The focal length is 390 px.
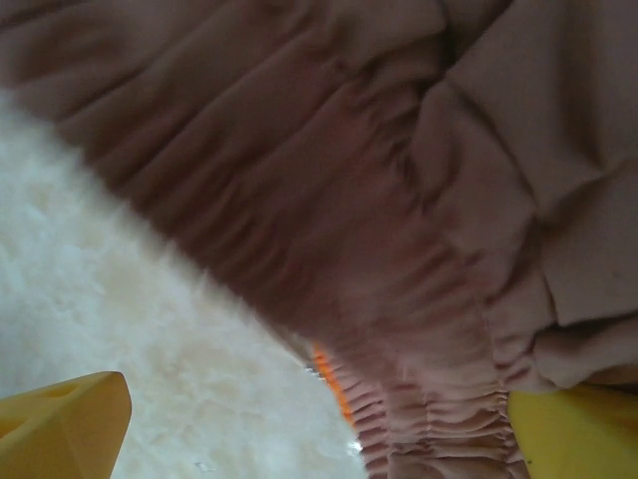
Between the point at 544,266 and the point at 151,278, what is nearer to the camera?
the point at 544,266

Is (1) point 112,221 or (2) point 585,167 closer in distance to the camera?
(2) point 585,167

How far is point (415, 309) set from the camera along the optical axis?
0.091 meters

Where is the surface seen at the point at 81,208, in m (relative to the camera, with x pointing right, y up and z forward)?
(-0.173, 0.026, 0.283)

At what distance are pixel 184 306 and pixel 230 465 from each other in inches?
4.17

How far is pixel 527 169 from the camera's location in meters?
0.081

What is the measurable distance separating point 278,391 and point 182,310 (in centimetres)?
8.0

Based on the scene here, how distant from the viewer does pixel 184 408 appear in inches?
10.32

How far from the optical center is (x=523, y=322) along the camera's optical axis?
85mm

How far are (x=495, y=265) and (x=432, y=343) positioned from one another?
23mm

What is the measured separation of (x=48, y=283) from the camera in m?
0.330

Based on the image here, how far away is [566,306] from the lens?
0.263 ft

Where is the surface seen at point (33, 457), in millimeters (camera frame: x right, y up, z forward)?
(-47, -35, 64)

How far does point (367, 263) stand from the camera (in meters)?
0.093

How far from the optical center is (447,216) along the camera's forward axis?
0.290 feet

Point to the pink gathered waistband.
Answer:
(429, 419)

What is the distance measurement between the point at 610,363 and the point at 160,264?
0.232m
